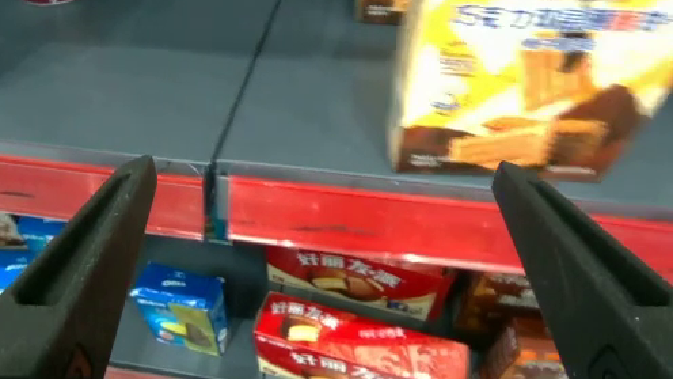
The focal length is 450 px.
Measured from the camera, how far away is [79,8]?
1.245 feet

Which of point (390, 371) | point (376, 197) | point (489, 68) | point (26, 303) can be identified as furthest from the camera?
point (390, 371)

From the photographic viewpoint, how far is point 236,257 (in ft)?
2.249

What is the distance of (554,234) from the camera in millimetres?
99

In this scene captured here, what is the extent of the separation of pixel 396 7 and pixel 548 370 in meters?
0.399

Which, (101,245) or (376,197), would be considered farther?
(376,197)

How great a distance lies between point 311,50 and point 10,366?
0.321 metres

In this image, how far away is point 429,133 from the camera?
0.244 metres

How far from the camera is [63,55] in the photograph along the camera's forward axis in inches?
13.06

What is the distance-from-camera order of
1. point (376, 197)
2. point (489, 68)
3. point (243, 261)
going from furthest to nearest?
point (243, 261) → point (376, 197) → point (489, 68)

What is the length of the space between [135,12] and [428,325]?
549mm

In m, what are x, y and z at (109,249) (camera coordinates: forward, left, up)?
(0.086, 0.046, -0.012)

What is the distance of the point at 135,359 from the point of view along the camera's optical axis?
0.593 metres

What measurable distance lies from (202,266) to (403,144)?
506 mm

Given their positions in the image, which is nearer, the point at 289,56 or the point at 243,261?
the point at 289,56

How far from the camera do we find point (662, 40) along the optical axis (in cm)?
20.3

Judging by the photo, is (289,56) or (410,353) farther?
(410,353)

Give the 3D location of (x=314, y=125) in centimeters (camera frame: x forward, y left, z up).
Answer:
(29.3, 1.5, 4.2)

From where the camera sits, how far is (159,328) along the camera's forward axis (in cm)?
58.5

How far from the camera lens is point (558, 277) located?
0.321 ft

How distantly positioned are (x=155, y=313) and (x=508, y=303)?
45.0 centimetres

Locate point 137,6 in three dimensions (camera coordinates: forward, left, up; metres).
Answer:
(0.385, 0.181, 0.167)

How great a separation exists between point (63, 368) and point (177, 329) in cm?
55.9
